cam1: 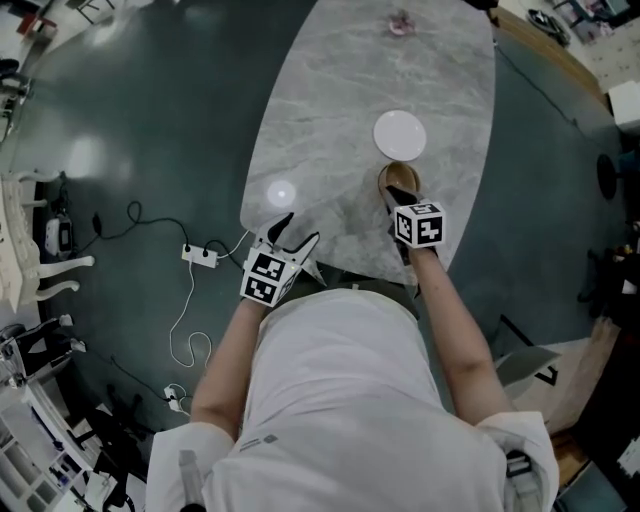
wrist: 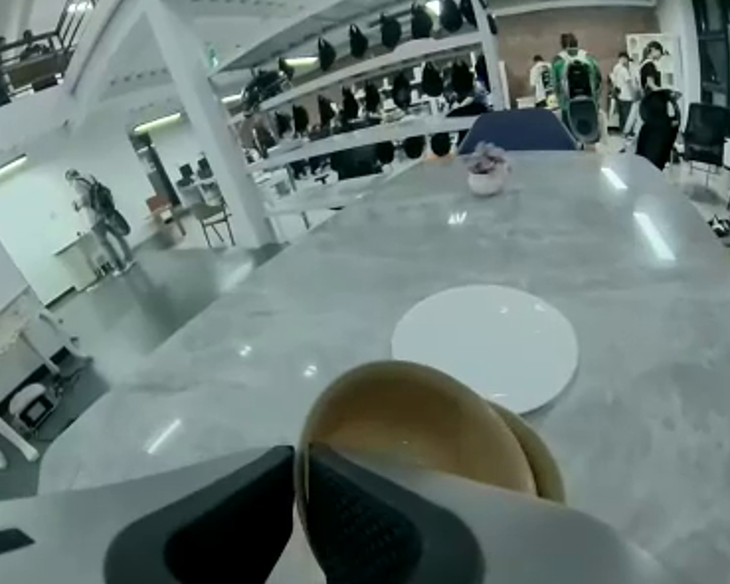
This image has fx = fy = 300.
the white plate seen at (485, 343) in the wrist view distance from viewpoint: 0.253 metres
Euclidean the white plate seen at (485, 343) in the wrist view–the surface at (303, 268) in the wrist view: 0.308 metres
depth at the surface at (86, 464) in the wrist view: 0.204 metres
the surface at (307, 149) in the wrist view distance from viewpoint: 2.193 metres
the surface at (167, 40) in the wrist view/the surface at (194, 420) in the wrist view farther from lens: The surface at (167, 40) in the wrist view
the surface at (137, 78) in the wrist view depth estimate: 2.746 metres
